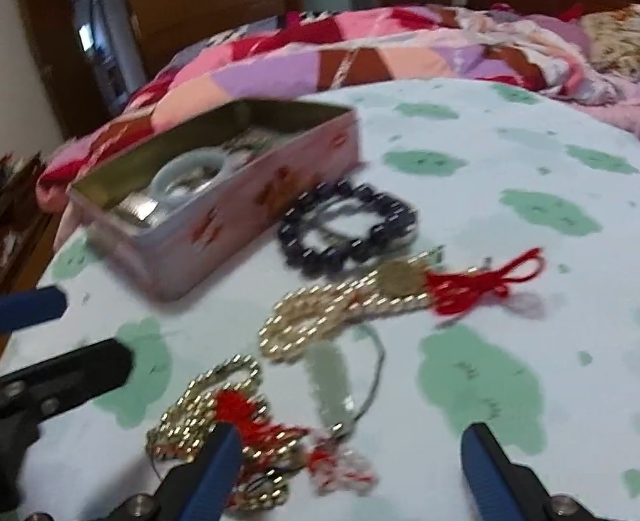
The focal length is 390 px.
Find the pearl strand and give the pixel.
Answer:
(321,310)

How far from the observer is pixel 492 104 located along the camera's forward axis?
0.379 metres

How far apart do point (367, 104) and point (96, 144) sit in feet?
2.480

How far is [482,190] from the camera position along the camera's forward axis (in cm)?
25.1

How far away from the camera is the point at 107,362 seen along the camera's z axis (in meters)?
0.116

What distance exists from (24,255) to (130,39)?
3.636 m

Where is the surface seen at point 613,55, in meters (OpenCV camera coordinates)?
(1.018, -0.818, 0.940)

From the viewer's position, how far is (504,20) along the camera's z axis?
1.493 m

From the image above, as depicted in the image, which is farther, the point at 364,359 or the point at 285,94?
the point at 285,94

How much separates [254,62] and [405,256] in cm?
85.3

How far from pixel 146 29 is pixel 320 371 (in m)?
3.449

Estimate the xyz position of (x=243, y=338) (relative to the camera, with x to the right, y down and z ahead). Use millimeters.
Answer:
(-37, 37, 181)

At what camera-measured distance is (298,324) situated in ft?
0.576

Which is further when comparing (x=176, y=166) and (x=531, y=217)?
(x=176, y=166)

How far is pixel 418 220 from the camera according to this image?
23.3 centimetres

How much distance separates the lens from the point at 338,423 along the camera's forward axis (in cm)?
13.4

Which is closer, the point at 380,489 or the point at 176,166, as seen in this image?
the point at 380,489

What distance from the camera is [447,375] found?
0.474 feet
